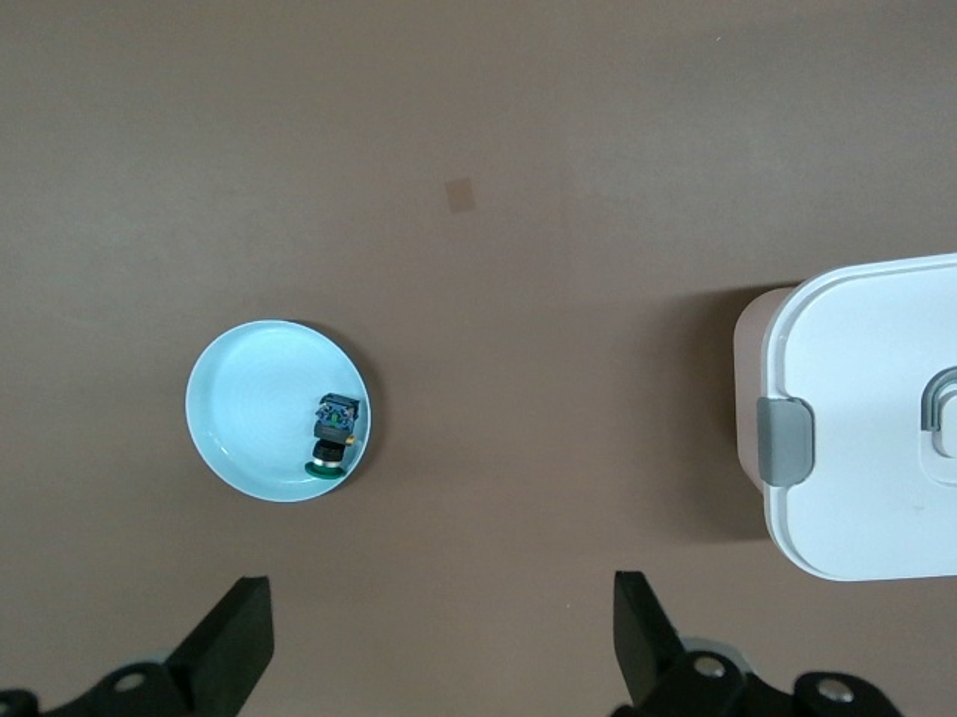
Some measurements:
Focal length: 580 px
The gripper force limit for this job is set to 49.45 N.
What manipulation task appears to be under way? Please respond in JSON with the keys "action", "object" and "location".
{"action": "pick up", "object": "small toy figure", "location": "round plate"}
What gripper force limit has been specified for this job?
49.45 N
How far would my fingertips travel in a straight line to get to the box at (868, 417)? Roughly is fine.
Estimated at 0.37 m.
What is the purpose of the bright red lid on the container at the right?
The lid is white, not red; it covers the container.
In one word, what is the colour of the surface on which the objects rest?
Brown
